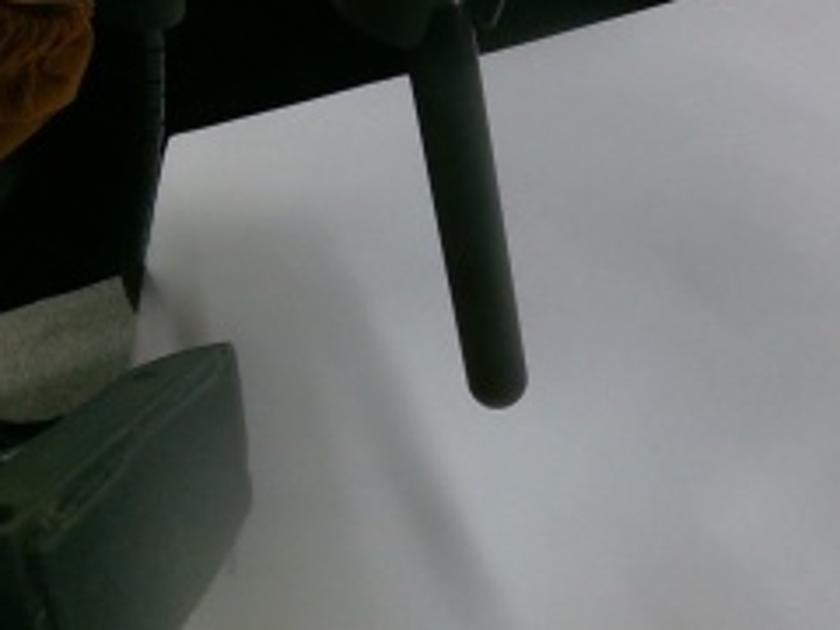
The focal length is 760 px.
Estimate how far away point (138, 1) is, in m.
0.199
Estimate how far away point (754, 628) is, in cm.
17.8
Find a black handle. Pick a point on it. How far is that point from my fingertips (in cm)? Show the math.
Where the fingertips would meet: at (597, 364), depth ≈ 11.2 cm
Black handle: at (474, 218), depth ≈ 13.2 cm
Forward = object depth − fingertip depth = 13.2 − 11.2 = 2.0 cm
Right of the fingertips ≈ -2.0 cm
Down from the fingertips ≈ -2.4 cm
Total distance = √(forward² + right² + down²) = √(2.0² + (-2.0)² + (-2.4)²) = 3.7 cm
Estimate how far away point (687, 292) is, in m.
0.276
